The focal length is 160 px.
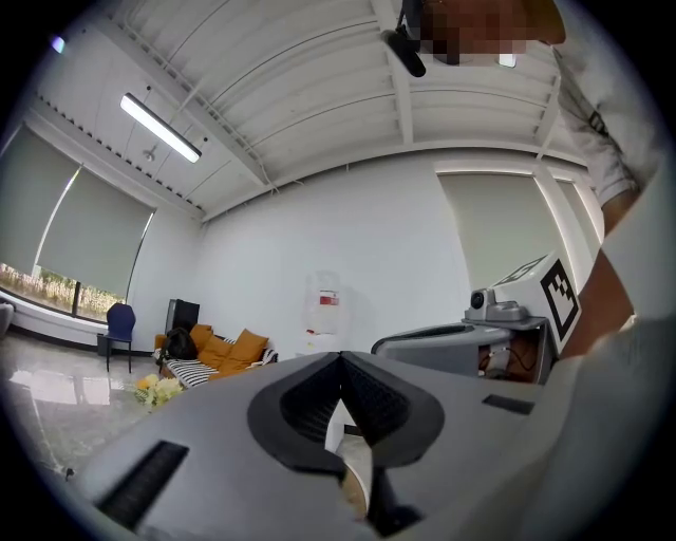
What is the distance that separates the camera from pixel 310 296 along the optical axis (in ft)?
3.764

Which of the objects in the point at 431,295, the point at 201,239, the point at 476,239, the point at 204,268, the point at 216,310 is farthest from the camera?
the point at 201,239

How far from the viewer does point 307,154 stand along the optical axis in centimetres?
181.1

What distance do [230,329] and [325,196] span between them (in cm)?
203.8

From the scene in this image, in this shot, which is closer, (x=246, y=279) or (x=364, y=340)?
(x=364, y=340)

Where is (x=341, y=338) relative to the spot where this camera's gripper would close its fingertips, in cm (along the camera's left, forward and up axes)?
(-0.9, 113.5, -50.9)

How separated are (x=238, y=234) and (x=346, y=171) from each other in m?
1.888

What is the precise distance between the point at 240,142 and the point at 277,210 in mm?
1065

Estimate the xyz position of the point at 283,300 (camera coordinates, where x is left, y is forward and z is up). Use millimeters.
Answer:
(571, 1560, -312)

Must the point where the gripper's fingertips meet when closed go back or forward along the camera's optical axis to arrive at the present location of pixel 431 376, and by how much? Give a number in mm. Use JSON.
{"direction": "back", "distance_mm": 52}

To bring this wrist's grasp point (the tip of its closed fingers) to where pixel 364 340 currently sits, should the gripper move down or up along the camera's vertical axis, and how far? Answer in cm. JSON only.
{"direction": "down", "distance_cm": 50.3}

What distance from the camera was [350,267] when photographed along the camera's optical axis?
1421 millimetres

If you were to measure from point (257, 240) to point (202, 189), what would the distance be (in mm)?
1747

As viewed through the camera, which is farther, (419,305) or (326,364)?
(419,305)

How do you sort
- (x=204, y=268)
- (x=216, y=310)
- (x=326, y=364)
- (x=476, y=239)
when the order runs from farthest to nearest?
(x=204, y=268), (x=216, y=310), (x=476, y=239), (x=326, y=364)

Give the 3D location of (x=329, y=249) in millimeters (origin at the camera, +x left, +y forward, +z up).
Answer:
(105, 1557, 200)

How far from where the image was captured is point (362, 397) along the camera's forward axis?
0.249 ft

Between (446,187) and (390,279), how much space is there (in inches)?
51.73

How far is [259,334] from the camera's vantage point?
154.0cm

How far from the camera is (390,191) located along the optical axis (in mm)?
1532

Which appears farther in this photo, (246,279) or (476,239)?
(246,279)

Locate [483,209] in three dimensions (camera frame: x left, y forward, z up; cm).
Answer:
(-151.3, 128.4, 63.8)

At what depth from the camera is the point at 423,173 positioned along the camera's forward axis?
4.823 ft

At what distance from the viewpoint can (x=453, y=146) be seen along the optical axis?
1317 millimetres

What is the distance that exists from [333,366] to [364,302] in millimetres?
1220

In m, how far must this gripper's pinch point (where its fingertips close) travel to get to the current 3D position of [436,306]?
1.231

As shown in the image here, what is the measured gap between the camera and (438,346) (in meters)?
0.093
